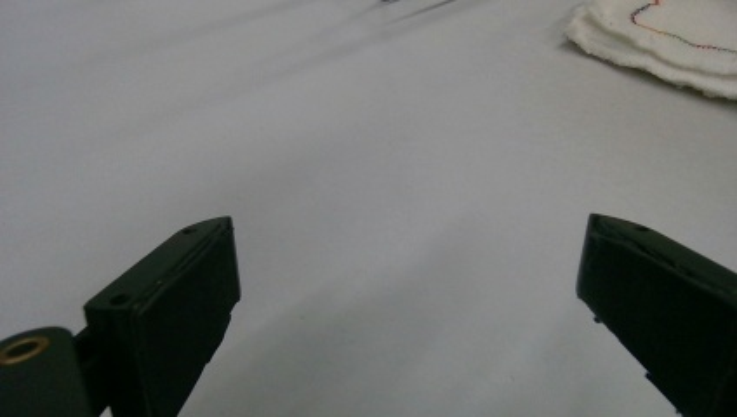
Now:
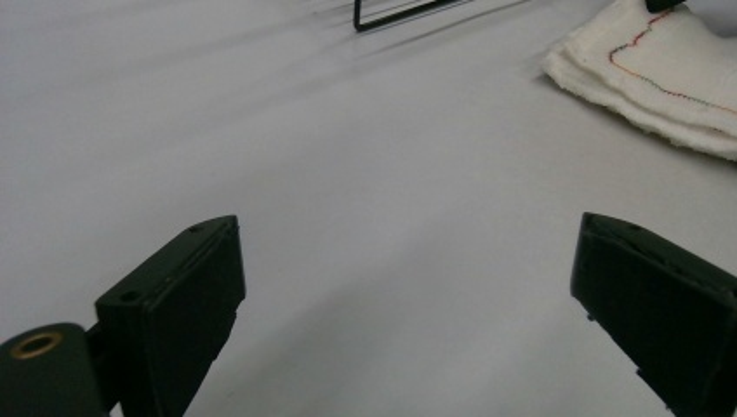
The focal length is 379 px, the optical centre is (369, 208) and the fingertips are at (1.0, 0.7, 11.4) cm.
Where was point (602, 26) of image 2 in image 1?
out of view
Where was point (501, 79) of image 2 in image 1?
[526, 46]
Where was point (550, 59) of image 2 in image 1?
[574, 25]
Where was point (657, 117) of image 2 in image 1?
[690, 72]
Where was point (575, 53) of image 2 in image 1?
[600, 17]
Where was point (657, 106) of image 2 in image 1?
[690, 62]
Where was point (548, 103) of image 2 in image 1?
[576, 69]
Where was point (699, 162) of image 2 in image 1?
[732, 109]
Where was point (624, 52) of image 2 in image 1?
[647, 13]
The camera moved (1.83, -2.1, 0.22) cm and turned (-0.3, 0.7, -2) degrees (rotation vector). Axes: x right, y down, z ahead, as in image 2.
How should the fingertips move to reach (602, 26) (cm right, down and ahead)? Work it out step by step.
Same point in image 1: out of view, so can't triangulate
Depth ≈ 26.1 cm
Right of the camera ≈ 16.3 cm
Down from the camera ≈ -12.7 cm
From the fingertips = (right, down, depth) - fingertips = (16.3, -12.7, 26.1) - (1.0, 0.7, 11.4) = (15.3, -13.4, 14.7) cm
Would the fingertips close on that exact spot? no
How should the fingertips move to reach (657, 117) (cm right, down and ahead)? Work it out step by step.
Same point in image 1: (690, 72)
Lens distortion: small
Without the rotation = (690, 72) rotated by (0.3, -0.7, 2) degrees = (687, 82)
Disparity in y = 82 - 117 = -35 px
Pixels from centre = 82 - 208 = -126 px
Depth = (focal length · move down - pixels from centre · move ahead) / disparity = (379 · (-2.1) - (-126) · 0.22) / (-35) = (-795.9 - (-27.72)) / (-35) = -768.18 / (-35) = 21.9 cm
Right of the camera ≈ 16.9 cm
Down from the camera ≈ -5.4 cm
From the fingertips = (right, down, depth) - fingertips = (16.9, -5.4, 21.9) - (1.0, 0.7, 11.4) = (15.9, -6.1, 10.5) cm
Would the fingertips close on that exact spot? no
